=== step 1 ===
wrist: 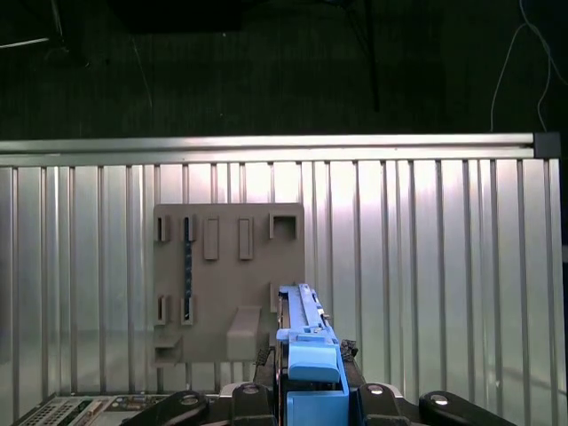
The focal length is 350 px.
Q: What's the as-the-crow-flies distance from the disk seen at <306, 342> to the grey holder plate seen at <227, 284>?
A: Roughly 353 millimeters.
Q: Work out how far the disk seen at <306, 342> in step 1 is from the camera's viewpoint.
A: Roughly 137 millimeters.
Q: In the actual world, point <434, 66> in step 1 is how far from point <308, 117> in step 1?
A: Roughly 522 millimeters.
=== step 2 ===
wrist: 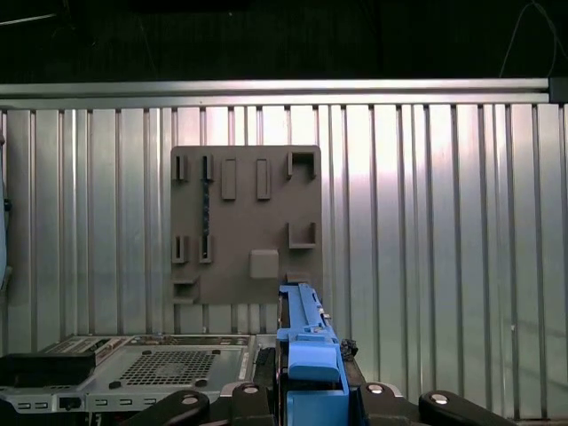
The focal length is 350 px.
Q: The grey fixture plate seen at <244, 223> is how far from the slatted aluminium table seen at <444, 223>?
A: Roughly 281 millimeters.
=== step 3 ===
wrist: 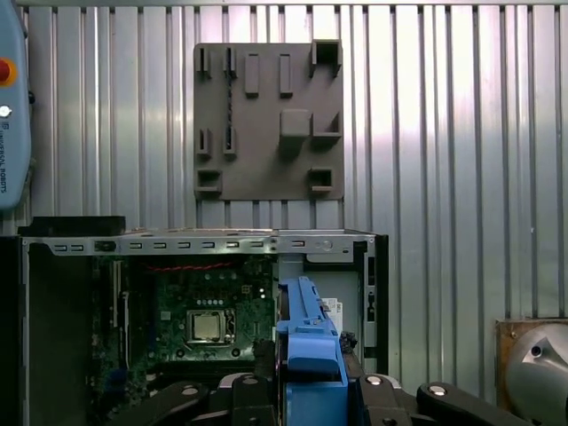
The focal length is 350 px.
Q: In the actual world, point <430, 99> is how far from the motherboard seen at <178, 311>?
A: Roughly 457 millimeters.
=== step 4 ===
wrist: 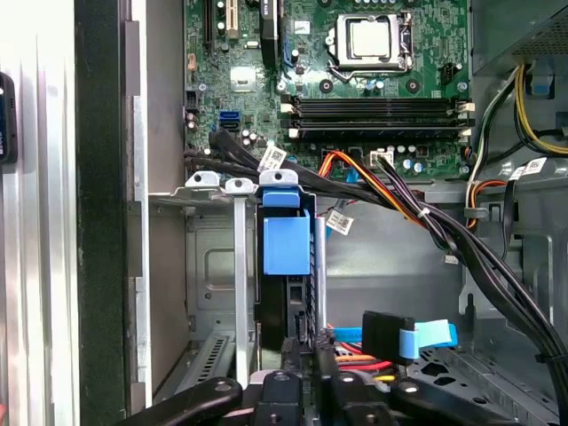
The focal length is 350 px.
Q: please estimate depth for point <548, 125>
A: Roughly 312 millimeters.
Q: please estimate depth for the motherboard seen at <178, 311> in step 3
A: Roughly 469 millimeters.
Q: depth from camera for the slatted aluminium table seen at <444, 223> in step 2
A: Roughly 495 millimeters.
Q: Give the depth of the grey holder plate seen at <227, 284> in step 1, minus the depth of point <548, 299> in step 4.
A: 259 millimeters.
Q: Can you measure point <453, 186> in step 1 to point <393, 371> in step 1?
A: Roughly 275 millimeters.
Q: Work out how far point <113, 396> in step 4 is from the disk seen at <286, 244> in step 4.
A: Roughly 93 millimeters.
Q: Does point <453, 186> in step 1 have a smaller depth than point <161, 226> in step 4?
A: No.
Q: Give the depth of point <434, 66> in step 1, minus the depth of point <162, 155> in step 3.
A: 832 millimeters.
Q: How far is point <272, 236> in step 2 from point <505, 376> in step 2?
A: Roughly 387 millimeters.
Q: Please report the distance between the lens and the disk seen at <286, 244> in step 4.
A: Roughly 157 millimeters.
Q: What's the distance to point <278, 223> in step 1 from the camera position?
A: Roughly 480 millimeters.
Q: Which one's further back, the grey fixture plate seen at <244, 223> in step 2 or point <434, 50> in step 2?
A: Point <434, 50> in step 2.
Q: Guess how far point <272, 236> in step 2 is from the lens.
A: Roughly 479 millimeters.
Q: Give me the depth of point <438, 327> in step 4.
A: Roughly 121 millimeters.
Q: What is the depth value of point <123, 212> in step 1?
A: Roughly 486 millimeters.
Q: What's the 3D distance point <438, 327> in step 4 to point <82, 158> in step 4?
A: Roughly 149 millimeters.
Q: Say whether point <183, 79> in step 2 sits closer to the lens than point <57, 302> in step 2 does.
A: No.
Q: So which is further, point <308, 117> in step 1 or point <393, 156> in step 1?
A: Point <308, 117> in step 1.
